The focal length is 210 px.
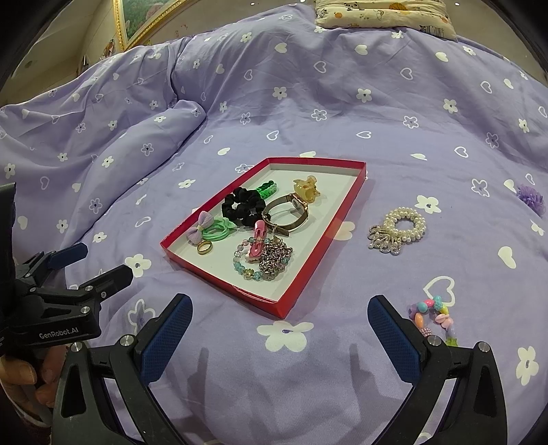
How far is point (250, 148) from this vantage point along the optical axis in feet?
1.701

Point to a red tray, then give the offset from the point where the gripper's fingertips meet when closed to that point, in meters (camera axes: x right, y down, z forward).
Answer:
(349, 202), offset (0.094, -0.080, 0.142)

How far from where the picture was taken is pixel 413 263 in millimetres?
189

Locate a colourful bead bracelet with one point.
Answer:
(433, 316)

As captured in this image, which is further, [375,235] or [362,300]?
[375,235]

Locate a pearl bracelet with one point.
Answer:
(400,227)

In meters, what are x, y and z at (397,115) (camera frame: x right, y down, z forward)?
(0.304, -0.304, 0.410)

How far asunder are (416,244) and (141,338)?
258 mm

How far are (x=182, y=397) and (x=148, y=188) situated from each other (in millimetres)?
534

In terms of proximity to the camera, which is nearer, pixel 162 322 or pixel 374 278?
pixel 162 322

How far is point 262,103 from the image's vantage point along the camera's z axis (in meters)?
0.545

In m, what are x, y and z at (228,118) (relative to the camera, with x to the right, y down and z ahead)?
(-0.169, -0.395, 0.624)

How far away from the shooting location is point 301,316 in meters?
0.174

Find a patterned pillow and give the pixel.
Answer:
[383,15]

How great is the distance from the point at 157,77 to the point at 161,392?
1.057m

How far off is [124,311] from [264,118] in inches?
23.13

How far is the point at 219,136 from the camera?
611 mm

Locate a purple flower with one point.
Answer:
(530, 198)

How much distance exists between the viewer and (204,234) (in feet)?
0.973

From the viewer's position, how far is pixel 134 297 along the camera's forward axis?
0.590 ft

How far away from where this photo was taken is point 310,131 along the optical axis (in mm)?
483

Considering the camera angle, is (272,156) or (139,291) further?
(272,156)
